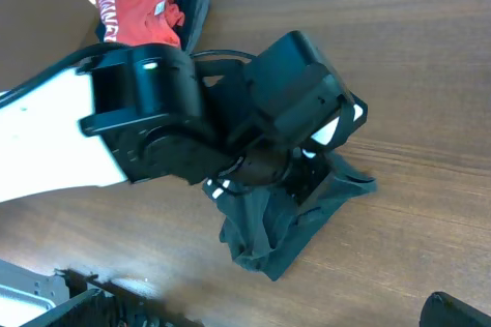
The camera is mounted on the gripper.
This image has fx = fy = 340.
(1) What's the approach distance from the fingertips to the dark grey-green cloth garment near x=266, y=233?
Options: 35 centimeters | 8 centimeters | 17 centimeters
Solution: 35 centimeters
